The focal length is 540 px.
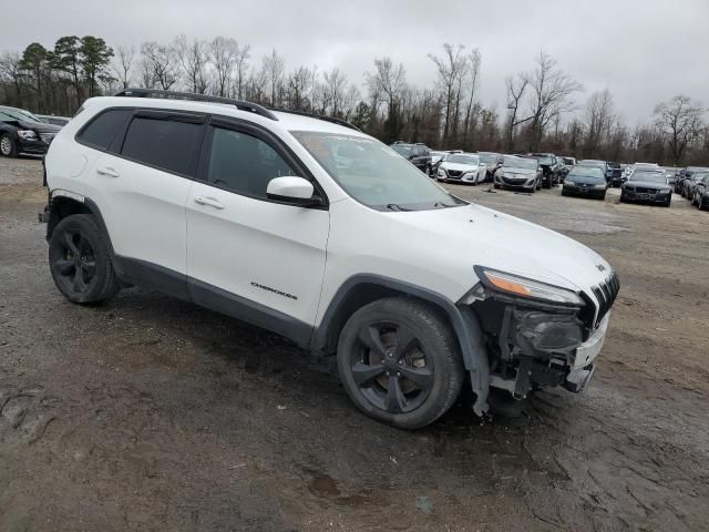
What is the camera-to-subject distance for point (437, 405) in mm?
3098

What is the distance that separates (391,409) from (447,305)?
78cm

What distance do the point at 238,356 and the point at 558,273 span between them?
7.98 ft

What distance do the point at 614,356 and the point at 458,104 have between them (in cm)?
7175

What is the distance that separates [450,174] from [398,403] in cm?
2301

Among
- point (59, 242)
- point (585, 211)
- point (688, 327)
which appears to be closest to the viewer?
point (59, 242)

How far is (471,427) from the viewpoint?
3.43 meters

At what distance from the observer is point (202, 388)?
3633 millimetres

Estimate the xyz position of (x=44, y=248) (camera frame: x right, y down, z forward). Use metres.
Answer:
(-4.08, -0.23, 7.11)

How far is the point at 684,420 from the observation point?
147 inches

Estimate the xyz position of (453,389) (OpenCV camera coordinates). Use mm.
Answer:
(560, 698, 3049)

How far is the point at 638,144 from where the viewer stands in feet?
250

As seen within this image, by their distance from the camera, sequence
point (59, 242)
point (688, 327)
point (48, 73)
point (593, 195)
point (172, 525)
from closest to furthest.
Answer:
point (172, 525) → point (59, 242) → point (688, 327) → point (593, 195) → point (48, 73)

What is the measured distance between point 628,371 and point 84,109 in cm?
524

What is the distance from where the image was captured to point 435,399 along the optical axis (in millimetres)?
3094

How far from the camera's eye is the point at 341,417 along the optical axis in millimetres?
3426

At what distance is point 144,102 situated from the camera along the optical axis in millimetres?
4543

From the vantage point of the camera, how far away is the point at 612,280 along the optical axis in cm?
358

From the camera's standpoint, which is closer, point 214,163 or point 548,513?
point 548,513

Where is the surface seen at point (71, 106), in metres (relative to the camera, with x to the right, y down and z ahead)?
(-32.51, -18.26, 62.00)

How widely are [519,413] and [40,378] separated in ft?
10.3

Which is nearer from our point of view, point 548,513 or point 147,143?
point 548,513
